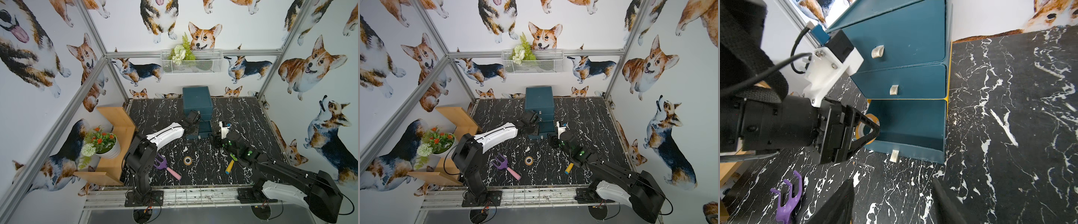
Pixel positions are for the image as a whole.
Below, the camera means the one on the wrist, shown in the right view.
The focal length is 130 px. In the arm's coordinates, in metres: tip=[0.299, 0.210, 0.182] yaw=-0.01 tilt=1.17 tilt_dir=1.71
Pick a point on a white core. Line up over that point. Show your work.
White core: at (861, 129)
Spot straight below the gripper: (926, 206)
Error right in the image ~ -0.081 m
Error up in the image ~ 0.096 m
Image right, in the arm's axes = (cos(yaw), sin(yaw)) = (cos(-0.01), sin(-0.01)) = (1.000, -0.010)
Image up, in the arm's axes = (-sin(yaw), cos(yaw)) = (0.010, 1.000)
Move = error right * image right + error up * image up = -0.081 * (1.000, -0.010) + 0.096 * (0.010, 1.000) = (-0.080, 0.097) m
New position = tip + move = (0.299, 0.210) + (-0.080, 0.097) = (0.219, 0.307) m
Distance to move = sqrt((-0.080)**2 + 0.097**2) = 0.126 m
Lined up to begin with (within 0.02 m)? 0.126 >= 0.02, so no
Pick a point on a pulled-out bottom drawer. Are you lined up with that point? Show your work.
Pulled-out bottom drawer: at (910, 120)
Spot straight below the gripper: (926, 206)
Error right in the image ~ -0.015 m
Error up in the image ~ 0.169 m
Image right, in the arm's axes = (cos(yaw), sin(yaw)) = (cos(-0.01), sin(-0.01)) = (1.000, -0.010)
Image up, in the arm's axes = (-sin(yaw), cos(yaw)) = (0.010, 1.000)
Move = error right * image right + error up * image up = -0.015 * (1.000, -0.010) + 0.169 * (0.010, 1.000) = (-0.013, 0.169) m
New position = tip + move = (0.299, 0.210) + (-0.013, 0.169) = (0.286, 0.379) m
Distance to move = sqrt((-0.013)**2 + 0.169**2) = 0.169 m
Lined up (within 0.02 m)? 0.169 >= 0.02, so no
